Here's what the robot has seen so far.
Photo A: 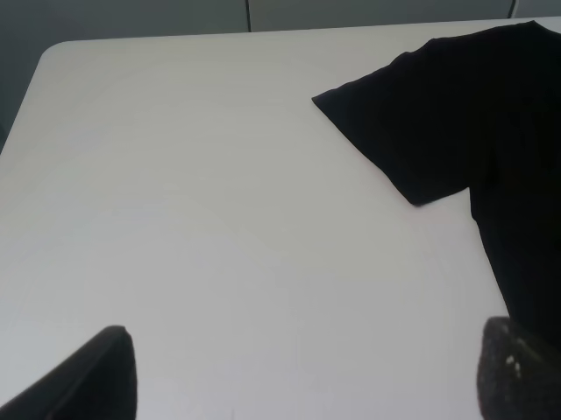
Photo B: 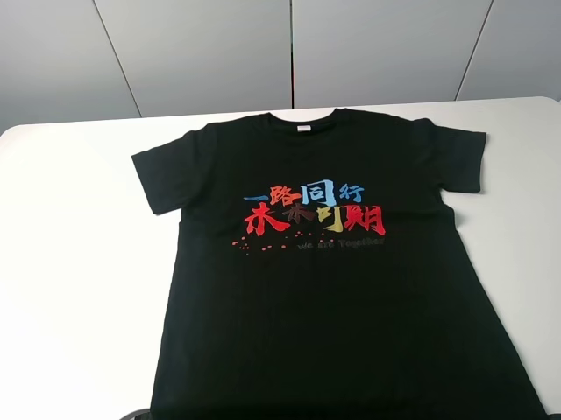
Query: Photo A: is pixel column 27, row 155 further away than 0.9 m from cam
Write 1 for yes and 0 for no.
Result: 0
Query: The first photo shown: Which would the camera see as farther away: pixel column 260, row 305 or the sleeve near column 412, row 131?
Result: sleeve near column 412, row 131
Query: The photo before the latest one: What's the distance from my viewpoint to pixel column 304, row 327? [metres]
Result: 0.408
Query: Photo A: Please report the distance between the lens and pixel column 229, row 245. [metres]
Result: 0.458
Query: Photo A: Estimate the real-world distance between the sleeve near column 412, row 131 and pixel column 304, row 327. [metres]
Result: 0.247
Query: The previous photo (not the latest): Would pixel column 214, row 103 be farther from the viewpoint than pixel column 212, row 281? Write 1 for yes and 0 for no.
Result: 1
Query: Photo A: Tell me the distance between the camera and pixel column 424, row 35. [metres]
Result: 0.655
